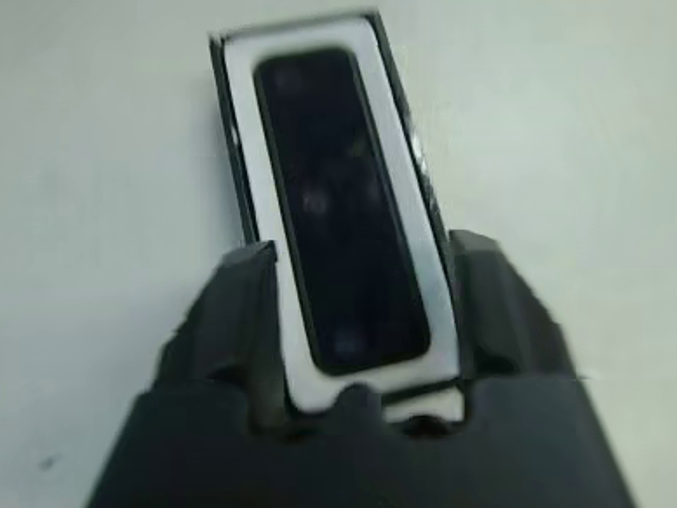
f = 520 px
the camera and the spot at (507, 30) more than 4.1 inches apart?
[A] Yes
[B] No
[A] Yes
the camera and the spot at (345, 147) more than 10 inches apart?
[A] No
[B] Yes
[A] No
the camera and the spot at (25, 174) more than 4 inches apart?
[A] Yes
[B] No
[A] Yes
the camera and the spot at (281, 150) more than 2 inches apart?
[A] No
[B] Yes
[B] Yes
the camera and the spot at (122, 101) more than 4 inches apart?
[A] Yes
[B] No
[A] Yes
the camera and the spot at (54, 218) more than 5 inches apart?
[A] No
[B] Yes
[B] Yes
